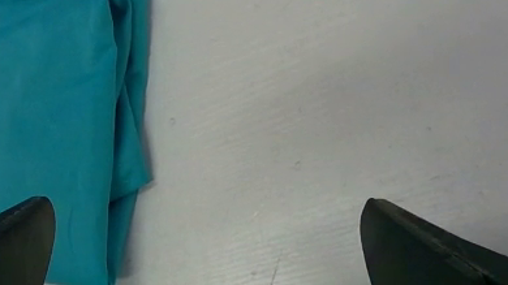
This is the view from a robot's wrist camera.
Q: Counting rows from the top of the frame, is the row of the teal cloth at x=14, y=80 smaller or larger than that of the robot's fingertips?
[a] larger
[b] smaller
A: [b]
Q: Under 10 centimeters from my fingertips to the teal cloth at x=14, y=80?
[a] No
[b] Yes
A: [a]
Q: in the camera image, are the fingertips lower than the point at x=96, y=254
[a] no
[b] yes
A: [a]
